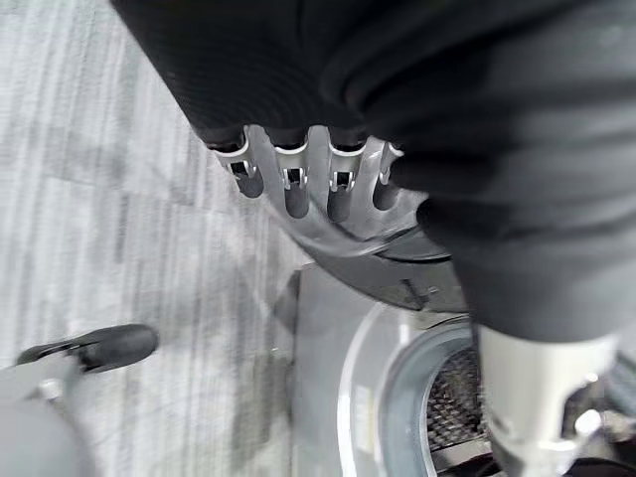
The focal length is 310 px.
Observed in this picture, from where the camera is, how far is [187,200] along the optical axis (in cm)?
60.4

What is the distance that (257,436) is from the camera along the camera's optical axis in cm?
63.8

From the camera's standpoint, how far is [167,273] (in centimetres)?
57.4

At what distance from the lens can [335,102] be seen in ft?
0.233

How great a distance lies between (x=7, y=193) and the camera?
46.8cm

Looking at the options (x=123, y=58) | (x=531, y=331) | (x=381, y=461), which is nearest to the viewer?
(x=531, y=331)

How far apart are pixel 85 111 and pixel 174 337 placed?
423mm

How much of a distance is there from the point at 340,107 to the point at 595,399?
3.44 inches

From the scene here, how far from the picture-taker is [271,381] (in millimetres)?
663

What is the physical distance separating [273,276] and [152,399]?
0.315m

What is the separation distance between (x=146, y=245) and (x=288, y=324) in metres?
0.326

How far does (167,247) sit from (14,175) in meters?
0.241

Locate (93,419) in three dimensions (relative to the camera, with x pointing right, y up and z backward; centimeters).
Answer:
(-37.3, -26.3, -50.3)

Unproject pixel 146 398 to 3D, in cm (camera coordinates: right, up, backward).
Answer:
(-30.8, -24.6, -54.1)

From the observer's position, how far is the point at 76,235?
509 mm

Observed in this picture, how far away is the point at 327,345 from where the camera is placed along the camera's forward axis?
22.11 inches

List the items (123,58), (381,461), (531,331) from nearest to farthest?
(531,331), (381,461), (123,58)

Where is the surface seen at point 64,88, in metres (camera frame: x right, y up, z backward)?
(-0.436, 0.286, -0.516)

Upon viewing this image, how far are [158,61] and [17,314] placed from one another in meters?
0.591

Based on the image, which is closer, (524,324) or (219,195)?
(524,324)

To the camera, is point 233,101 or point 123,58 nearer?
point 233,101

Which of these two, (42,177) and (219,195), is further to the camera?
(219,195)

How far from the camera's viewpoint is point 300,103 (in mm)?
76
